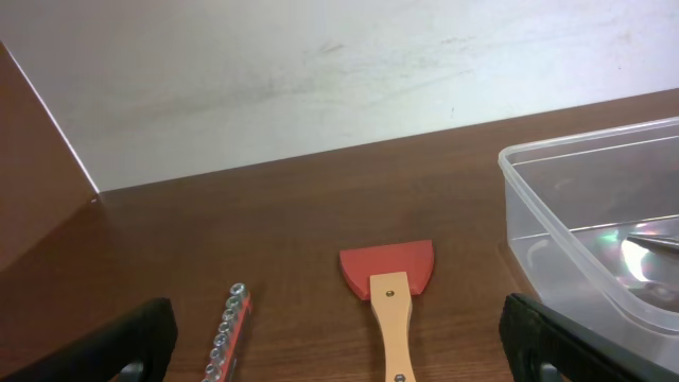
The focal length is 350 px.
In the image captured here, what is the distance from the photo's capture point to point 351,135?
621 mm

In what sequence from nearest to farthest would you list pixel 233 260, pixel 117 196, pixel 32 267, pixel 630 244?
1. pixel 630 244
2. pixel 233 260
3. pixel 32 267
4. pixel 117 196

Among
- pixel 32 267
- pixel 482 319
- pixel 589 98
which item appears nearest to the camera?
pixel 482 319

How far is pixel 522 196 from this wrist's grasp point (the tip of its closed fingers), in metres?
0.197

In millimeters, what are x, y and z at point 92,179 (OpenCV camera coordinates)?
(-495, -24, 682)

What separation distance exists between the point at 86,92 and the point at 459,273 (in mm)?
673

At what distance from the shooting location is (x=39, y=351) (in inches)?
13.37

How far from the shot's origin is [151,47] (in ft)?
1.841

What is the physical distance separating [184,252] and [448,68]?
485 millimetres

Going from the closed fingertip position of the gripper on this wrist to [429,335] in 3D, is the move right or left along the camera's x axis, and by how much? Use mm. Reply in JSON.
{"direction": "right", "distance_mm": 71}

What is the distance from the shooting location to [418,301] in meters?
0.304

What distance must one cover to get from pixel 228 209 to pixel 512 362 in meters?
0.478

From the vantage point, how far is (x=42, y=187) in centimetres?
58.4

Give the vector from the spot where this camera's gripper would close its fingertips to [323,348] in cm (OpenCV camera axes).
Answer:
(-1.4, 9.5, 18.6)

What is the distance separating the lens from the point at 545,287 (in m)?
0.264

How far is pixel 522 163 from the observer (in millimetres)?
293

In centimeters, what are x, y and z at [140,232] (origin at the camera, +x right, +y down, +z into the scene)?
(-29.7, 6.1, 50.8)

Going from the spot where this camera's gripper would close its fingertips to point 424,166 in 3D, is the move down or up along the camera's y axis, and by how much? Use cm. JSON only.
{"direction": "up", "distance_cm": 7.2}

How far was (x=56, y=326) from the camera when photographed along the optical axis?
367mm

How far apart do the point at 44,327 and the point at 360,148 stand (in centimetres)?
48.9

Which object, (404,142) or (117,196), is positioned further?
(117,196)

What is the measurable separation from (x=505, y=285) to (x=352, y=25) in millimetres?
434

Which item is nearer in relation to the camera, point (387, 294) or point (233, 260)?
point (387, 294)

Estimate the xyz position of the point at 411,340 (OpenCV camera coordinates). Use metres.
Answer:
(0.056, 0.118, 0.273)

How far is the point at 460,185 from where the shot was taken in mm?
451

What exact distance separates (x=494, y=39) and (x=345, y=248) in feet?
1.360
